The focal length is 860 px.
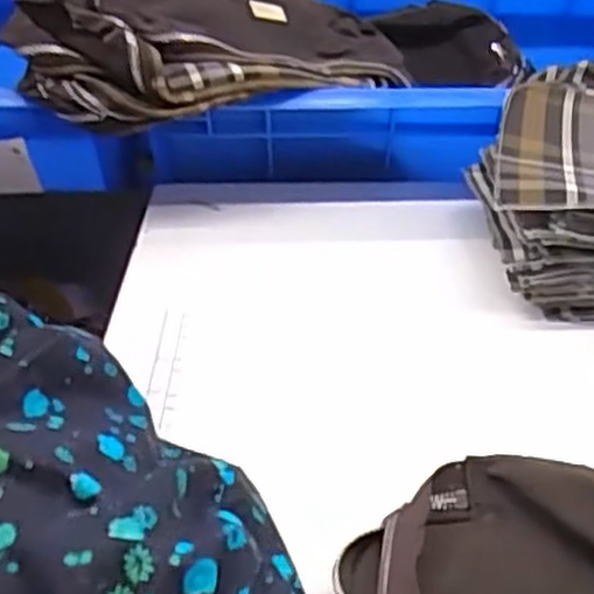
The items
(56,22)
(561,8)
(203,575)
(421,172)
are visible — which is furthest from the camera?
(561,8)

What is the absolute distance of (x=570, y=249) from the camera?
0.47 meters

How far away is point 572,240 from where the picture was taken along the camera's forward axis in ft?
1.52

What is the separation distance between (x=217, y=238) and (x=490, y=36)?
338 millimetres

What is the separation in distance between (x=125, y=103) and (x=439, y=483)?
323 millimetres

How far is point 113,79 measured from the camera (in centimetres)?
56.2

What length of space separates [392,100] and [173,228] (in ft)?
0.58

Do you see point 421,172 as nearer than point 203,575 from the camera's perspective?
No

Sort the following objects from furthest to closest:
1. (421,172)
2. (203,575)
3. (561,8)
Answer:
1. (561,8)
2. (421,172)
3. (203,575)

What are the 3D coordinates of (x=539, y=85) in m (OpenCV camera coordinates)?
(0.165, -0.143, 0.560)

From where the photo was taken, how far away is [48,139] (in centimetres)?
61.4

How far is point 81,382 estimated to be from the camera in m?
0.32

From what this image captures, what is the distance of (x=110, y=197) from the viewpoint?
64.8 cm

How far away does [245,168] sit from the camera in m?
0.64

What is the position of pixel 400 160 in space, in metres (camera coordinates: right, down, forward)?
(0.080, -0.103, 0.639)

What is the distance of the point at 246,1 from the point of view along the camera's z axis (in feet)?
2.21

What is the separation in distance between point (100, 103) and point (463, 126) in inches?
9.76

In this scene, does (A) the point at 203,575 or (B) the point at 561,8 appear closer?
(A) the point at 203,575

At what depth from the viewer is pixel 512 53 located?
0.75 meters

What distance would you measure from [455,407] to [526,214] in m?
0.13

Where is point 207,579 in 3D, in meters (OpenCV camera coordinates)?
(-0.022, 0.073, 0.233)

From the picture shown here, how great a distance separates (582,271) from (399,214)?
167 millimetres
